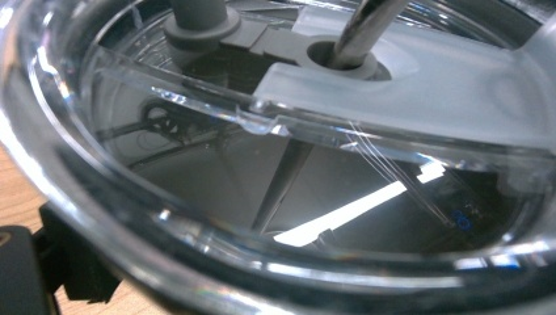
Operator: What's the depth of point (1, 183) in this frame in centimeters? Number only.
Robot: 19.8
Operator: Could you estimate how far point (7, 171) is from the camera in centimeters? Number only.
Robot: 20.4
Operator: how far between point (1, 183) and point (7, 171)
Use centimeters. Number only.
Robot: 1.0
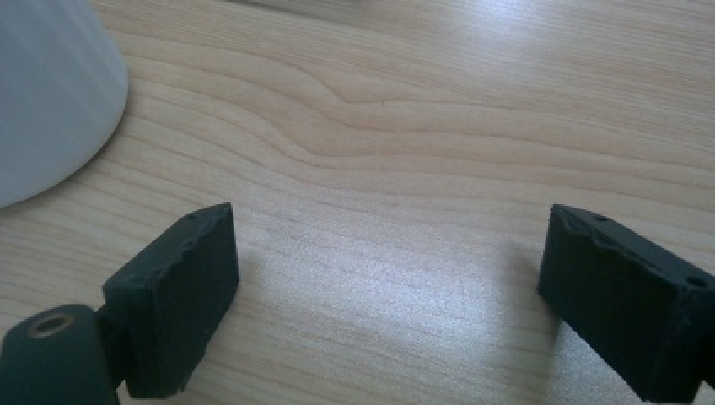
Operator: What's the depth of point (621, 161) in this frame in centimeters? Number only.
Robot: 12.2
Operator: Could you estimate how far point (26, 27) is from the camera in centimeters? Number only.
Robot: 8.8
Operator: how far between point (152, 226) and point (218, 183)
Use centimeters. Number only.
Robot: 2.3
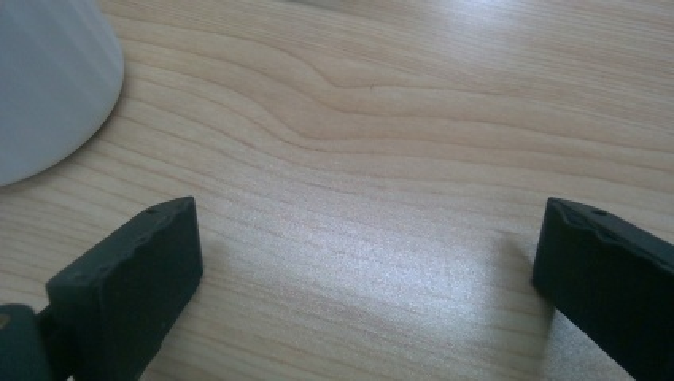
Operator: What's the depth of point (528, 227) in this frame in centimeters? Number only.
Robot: 10.4
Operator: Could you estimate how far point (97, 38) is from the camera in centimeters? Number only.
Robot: 11.0
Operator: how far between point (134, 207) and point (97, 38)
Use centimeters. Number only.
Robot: 5.6
